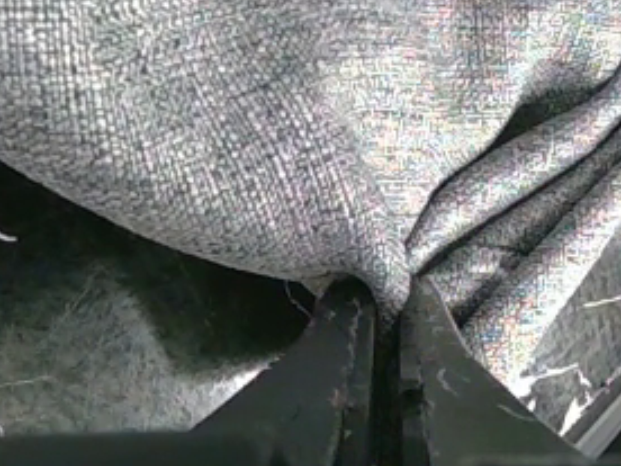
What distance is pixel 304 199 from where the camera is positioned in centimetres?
11.9

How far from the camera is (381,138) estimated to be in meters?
0.13

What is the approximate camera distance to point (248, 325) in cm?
16.0

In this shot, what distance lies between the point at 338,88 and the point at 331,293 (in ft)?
0.10

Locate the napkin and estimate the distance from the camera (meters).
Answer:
(361,82), 0.127 meters

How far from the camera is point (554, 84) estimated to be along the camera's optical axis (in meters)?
0.15

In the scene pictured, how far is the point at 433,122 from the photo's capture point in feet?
0.45

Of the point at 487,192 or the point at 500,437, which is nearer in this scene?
the point at 500,437

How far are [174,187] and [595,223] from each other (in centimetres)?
8.2

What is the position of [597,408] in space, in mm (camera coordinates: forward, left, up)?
(246, -82, -50)

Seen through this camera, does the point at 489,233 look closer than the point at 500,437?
No

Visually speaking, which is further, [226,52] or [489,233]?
[489,233]

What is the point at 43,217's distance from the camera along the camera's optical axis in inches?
5.14

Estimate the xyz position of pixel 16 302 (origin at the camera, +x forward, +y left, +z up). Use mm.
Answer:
(134, 42, -10)

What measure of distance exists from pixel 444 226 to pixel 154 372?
0.05 m

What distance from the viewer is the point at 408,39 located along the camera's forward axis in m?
0.13

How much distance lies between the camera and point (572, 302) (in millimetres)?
218

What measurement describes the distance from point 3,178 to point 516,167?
0.08m
